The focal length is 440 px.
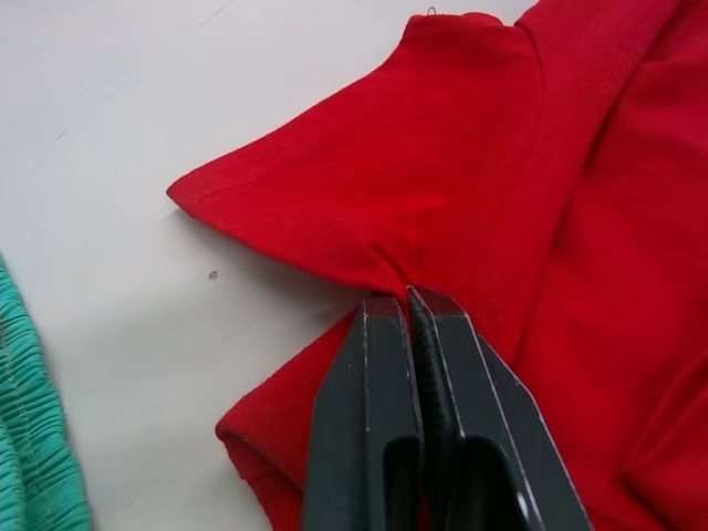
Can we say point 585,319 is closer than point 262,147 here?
Yes

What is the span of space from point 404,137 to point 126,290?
0.303 ft

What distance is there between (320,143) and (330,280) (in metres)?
0.054

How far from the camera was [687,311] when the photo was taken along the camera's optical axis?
98mm

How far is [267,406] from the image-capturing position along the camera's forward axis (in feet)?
0.282

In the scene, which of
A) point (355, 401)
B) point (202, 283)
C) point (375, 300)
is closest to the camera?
point (355, 401)

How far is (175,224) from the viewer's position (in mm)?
132

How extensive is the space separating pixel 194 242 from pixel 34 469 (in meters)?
0.065

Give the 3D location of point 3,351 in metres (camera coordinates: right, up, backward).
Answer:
(-0.081, -0.020, -0.099)

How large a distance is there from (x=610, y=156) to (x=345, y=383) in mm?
112

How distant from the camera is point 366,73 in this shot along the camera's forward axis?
0.163 m

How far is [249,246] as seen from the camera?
0.367 feet

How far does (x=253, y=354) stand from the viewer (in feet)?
0.332

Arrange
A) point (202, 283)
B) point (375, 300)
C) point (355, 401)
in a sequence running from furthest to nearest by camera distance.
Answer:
point (202, 283)
point (375, 300)
point (355, 401)

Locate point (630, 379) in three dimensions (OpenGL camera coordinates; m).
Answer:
(0.057, -0.024, -0.088)

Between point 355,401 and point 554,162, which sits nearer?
point 355,401

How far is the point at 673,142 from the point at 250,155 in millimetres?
125

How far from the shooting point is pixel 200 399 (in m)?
0.096

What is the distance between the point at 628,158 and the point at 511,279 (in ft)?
0.203

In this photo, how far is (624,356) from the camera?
0.300ft

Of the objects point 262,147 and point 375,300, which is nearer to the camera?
point 375,300

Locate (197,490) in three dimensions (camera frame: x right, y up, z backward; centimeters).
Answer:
(-3.1, -4.5, -8.7)

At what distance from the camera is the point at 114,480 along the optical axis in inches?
3.49
